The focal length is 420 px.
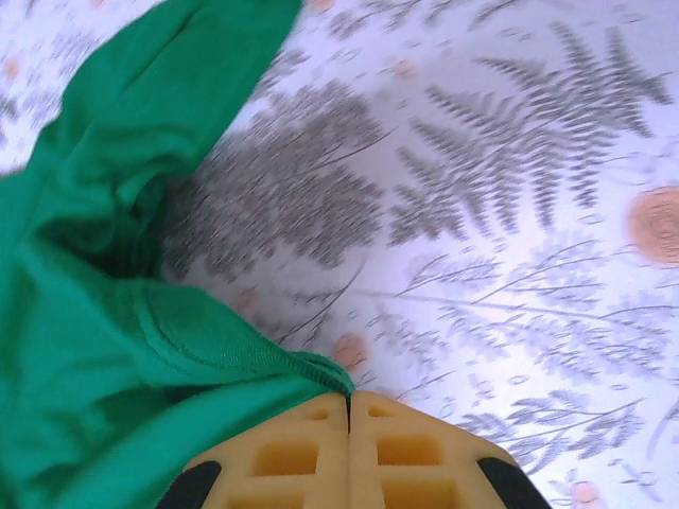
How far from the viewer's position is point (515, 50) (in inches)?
8.72

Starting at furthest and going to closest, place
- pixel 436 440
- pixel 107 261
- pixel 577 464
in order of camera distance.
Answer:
1. pixel 107 261
2. pixel 577 464
3. pixel 436 440

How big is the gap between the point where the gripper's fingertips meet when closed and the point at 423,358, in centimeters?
13.5

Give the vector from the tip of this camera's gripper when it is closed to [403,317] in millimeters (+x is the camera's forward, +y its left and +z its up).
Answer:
(130, -32, 1)

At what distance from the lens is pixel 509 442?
21.0 cm

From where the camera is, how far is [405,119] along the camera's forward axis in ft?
0.754

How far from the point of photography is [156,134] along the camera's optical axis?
239mm

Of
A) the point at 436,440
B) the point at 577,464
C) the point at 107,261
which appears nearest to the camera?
the point at 436,440

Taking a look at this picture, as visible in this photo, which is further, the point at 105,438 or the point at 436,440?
the point at 105,438

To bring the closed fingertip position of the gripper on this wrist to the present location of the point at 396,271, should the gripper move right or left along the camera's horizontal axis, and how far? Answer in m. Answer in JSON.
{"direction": "right", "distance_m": 0.028}

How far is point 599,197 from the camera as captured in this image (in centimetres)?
20.9

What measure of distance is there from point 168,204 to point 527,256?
209mm

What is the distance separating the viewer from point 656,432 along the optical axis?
19.8 centimetres

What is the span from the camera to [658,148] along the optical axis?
8.10 inches

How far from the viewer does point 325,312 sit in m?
0.231

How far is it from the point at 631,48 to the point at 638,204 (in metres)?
0.081

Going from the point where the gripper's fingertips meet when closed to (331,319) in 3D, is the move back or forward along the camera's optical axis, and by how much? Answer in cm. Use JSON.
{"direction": "forward", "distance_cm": 13.7}

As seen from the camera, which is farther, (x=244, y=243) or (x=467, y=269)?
(x=244, y=243)

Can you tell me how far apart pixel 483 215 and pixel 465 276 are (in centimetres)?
3.3

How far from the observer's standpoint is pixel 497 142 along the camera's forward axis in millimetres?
220

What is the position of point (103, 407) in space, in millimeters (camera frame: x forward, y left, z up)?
(221, 129, -83)

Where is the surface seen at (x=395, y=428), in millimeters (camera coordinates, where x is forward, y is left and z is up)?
(73, -9, -31)

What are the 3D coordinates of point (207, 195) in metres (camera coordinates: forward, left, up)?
(0.249, 0.081, 0.035)

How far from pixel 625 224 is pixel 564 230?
2.9cm

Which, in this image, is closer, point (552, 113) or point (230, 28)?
point (552, 113)

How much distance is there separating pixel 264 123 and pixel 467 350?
172 mm

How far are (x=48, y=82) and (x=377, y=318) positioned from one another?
0.268m
